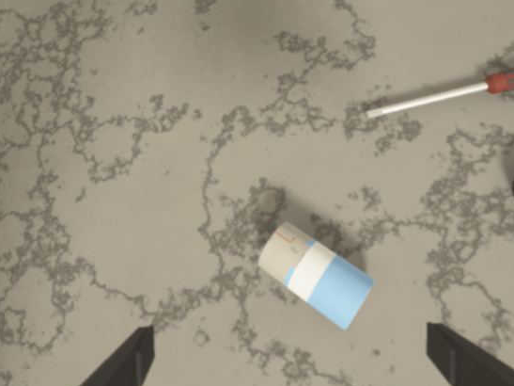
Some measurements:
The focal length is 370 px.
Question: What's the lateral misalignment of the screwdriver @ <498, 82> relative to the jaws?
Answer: 0.143m right

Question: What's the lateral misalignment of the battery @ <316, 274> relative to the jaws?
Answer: 0.024m right

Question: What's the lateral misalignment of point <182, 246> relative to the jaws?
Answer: 0.062m left

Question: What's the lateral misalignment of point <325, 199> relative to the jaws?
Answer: 0.038m right

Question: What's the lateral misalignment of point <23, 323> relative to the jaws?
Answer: 0.188m left

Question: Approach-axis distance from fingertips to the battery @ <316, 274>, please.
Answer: 0.091m

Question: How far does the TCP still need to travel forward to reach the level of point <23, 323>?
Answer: 0.160m

